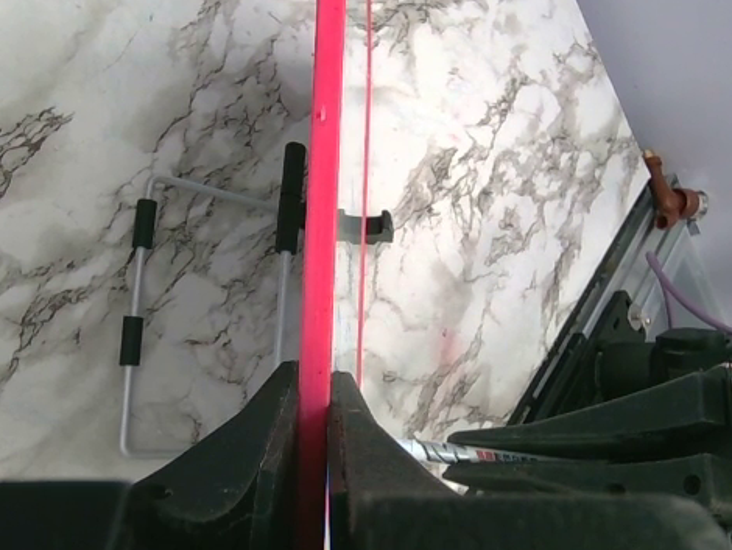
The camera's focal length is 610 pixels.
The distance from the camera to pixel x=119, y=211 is 0.32 metres.
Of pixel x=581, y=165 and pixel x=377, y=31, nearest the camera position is pixel x=377, y=31.
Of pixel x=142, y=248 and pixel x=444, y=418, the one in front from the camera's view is pixel x=142, y=248.
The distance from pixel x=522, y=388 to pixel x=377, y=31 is 0.32 metres.
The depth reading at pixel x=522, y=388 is 0.54 metres.
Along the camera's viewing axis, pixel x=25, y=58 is 0.30 metres out.
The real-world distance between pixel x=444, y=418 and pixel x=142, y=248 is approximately 0.27 metres.
